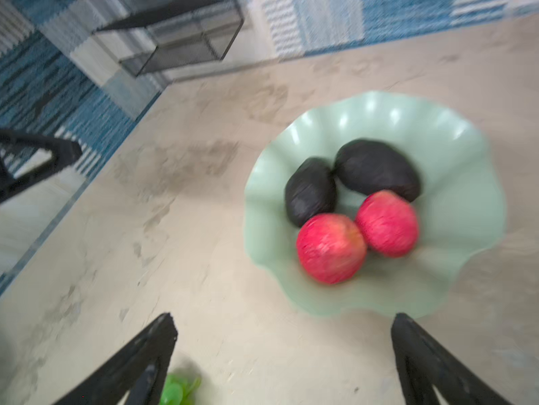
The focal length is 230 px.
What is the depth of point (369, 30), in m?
0.442
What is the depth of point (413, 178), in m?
0.222
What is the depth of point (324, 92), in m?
0.403
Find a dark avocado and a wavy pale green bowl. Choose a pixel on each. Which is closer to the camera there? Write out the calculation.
Dark avocado: pixel (371, 167), depth ~ 22.9 cm
Wavy pale green bowl: pixel (458, 204), depth ~ 17.8 cm
Compare the depths: 17.8 < 22.9
Closer: wavy pale green bowl
